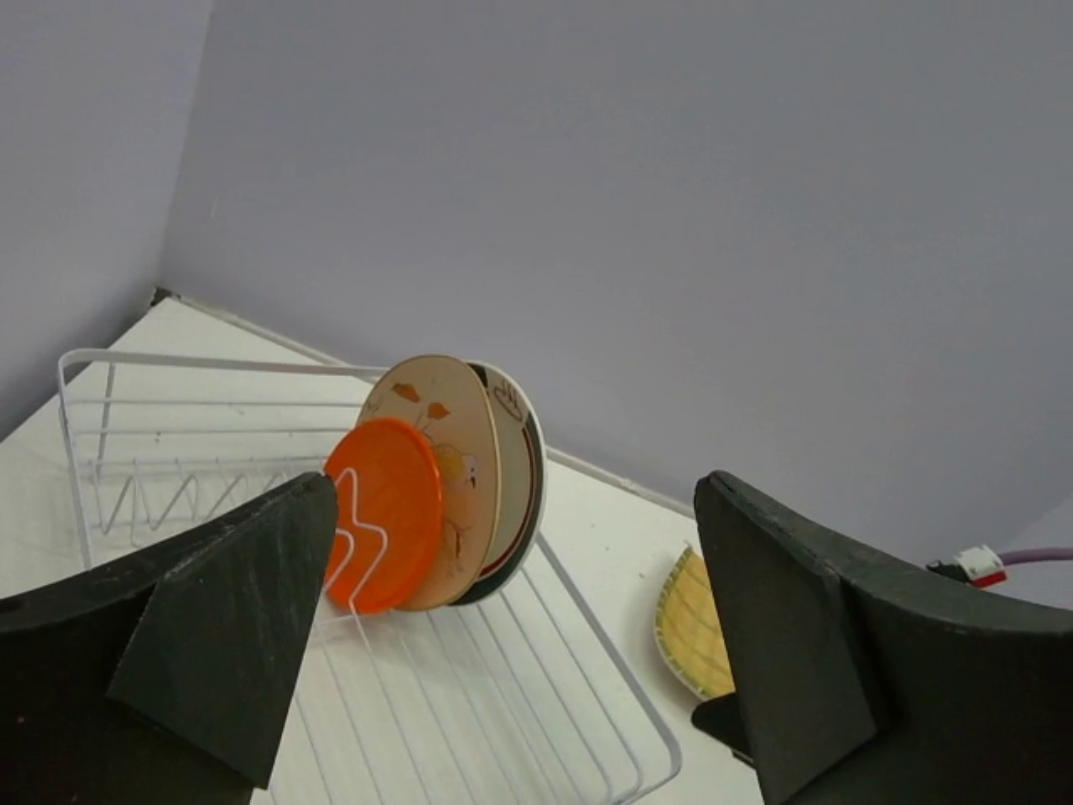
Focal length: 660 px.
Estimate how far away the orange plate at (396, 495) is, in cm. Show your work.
Actual size ≈ 14.7 cm
Edges: (383, 420), (383, 611)
Size in pixels = 611 − 420 = 191 px
Distance = focal length × actual size ÷ size in pixels = 660 × 14.7 ÷ 191 = 50.8 cm
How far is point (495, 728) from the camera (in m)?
0.499
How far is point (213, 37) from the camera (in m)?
0.595
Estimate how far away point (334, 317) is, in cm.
75.8
